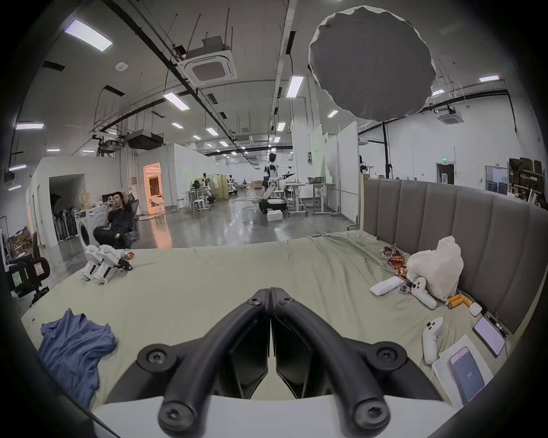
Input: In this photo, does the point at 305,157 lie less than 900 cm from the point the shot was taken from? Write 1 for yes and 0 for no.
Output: 1
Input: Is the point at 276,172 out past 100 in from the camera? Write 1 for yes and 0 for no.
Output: 1
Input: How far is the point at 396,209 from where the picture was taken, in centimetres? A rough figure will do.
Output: Roughly 66 cm.
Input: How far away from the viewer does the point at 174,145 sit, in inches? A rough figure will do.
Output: Roughly 217 in.
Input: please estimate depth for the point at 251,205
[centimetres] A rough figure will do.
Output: Roughly 542 cm.
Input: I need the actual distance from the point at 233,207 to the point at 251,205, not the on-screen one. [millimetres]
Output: Roughly 629 mm.
